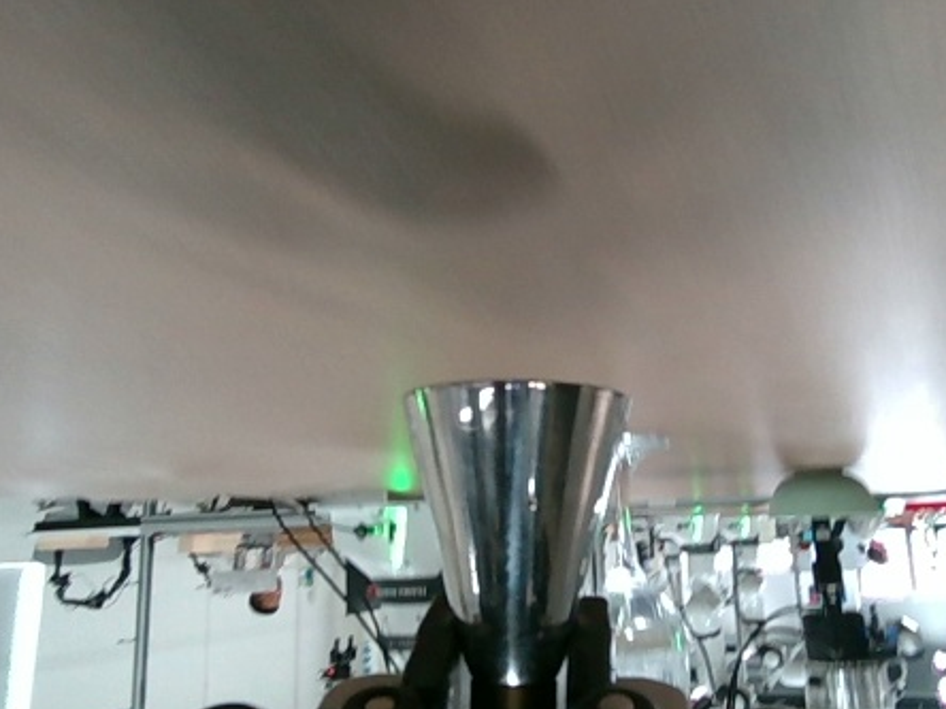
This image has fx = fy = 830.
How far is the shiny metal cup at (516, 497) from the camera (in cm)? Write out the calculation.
Real span ≈ 5.0 cm
Opposite edges: (516, 382), (516, 686)
Span in pixels = 686 - 382 = 304 px
Depth = focal length × real span / span in pixels = 830 × 5.0 / 304 = 13.7 cm
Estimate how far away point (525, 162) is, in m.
0.136
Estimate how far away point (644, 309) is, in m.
0.228
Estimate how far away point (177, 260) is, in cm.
17.4
